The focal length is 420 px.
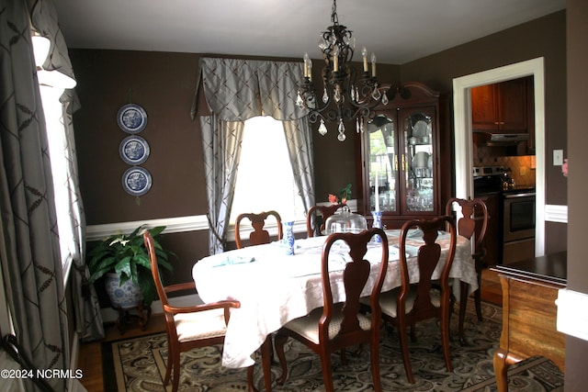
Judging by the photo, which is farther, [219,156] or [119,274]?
[219,156]

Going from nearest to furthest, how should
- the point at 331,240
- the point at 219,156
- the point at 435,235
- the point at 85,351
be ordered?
the point at 331,240, the point at 435,235, the point at 85,351, the point at 219,156

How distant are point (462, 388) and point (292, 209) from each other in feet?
8.22

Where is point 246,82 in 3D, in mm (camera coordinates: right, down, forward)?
(-467, -1126, 4129)

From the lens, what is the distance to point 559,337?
1.60 meters

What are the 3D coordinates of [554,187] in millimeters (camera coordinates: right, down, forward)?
(2172, -69, 3484)

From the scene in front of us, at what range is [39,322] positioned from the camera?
1.42 metres

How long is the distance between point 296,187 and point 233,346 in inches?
96.5

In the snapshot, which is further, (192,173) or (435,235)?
(192,173)

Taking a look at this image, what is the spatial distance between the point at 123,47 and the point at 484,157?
4321mm

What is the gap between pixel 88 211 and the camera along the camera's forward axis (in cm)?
375

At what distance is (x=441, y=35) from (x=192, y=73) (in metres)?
2.37

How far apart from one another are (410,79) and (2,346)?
181 inches

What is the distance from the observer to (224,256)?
270 cm

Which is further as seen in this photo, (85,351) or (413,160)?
(413,160)

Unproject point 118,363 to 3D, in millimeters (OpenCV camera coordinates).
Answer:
(-1256, 1193, 2982)

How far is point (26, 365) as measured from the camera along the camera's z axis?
1333 mm

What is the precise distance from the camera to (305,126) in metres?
4.41

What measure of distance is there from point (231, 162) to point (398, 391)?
2.56 meters

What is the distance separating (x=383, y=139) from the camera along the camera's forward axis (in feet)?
14.9

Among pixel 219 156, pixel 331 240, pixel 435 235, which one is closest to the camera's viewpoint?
pixel 331 240

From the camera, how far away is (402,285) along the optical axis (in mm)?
2445

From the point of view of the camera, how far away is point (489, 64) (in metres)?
3.97
